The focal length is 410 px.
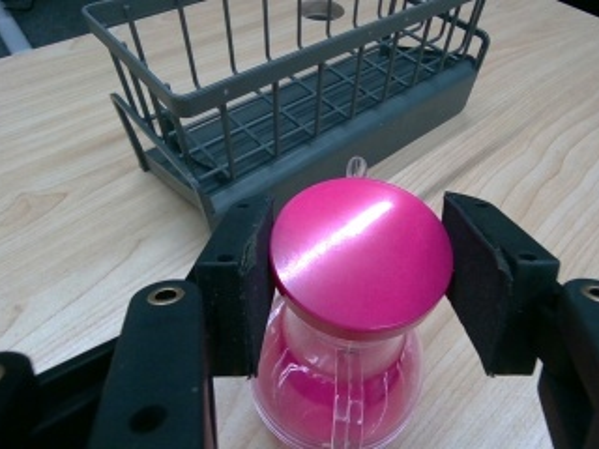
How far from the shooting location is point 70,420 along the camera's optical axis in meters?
0.066

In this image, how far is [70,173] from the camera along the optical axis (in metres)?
0.274

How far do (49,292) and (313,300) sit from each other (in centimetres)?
19.1

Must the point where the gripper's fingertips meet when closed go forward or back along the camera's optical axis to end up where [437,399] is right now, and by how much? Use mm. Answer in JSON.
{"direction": "forward", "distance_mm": 72}

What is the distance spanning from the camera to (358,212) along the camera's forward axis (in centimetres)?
9.7

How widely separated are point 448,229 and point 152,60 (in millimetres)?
339

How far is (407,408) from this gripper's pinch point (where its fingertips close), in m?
0.061

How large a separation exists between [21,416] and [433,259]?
0.257 feet

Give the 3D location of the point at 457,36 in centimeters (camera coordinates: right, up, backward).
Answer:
(16.1, 19.1, -39.9)

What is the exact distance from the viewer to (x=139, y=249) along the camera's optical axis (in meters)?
0.236

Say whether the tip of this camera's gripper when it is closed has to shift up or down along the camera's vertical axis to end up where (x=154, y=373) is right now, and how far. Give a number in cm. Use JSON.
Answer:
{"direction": "down", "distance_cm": 1.8}

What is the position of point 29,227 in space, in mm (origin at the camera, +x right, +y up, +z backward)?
(-157, -2, -247)

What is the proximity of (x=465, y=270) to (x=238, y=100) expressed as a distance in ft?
0.849

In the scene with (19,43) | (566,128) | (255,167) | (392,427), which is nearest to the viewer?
(392,427)

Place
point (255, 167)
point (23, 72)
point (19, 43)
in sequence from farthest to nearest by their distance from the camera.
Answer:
point (19, 43), point (23, 72), point (255, 167)

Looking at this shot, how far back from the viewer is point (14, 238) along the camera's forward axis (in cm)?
24.2

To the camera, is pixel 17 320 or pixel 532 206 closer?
pixel 17 320

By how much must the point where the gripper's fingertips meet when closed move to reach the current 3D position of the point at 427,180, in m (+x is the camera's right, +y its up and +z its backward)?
(0.070, 0.032, -0.161)

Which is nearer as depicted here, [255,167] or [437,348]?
[437,348]

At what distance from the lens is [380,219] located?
9.6 cm

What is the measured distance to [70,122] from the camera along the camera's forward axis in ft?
1.006

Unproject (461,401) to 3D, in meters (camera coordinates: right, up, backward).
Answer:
(0.075, -0.082, -0.183)

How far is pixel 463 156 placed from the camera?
28.6 cm

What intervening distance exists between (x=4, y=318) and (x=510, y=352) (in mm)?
231

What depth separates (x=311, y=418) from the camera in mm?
114

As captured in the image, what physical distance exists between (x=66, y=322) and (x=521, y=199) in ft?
0.907
